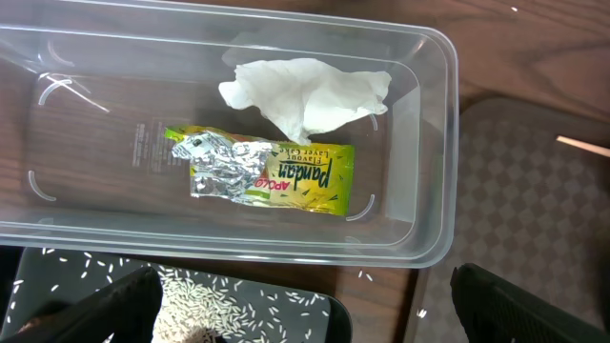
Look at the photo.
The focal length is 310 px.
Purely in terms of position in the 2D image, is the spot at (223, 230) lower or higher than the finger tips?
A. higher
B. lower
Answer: A.
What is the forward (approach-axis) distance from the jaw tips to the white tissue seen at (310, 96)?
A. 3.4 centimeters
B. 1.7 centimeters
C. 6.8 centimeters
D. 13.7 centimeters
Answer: D.
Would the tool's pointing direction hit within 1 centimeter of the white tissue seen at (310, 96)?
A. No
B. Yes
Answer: A.
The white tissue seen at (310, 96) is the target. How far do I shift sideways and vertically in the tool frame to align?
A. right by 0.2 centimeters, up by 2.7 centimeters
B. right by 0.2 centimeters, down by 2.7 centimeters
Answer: A.
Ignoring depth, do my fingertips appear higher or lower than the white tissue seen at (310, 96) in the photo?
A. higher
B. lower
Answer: B.
